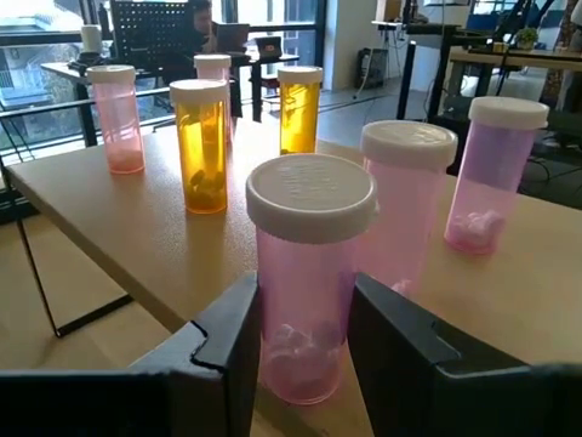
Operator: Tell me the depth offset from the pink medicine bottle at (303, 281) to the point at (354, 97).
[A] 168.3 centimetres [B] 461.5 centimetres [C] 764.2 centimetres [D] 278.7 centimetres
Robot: B
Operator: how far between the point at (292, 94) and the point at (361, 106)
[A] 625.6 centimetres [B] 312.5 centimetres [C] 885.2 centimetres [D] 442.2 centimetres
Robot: D
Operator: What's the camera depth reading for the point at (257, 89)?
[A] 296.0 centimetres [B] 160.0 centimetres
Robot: A
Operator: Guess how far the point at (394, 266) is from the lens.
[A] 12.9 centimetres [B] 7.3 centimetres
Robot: A
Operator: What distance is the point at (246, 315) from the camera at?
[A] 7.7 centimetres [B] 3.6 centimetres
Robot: A
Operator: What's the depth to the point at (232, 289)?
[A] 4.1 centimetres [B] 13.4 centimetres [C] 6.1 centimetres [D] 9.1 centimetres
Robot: D
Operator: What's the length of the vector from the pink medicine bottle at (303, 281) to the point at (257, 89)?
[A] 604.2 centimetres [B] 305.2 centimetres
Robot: B
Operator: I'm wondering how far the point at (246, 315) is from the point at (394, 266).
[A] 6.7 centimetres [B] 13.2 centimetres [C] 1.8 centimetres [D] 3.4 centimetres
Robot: A
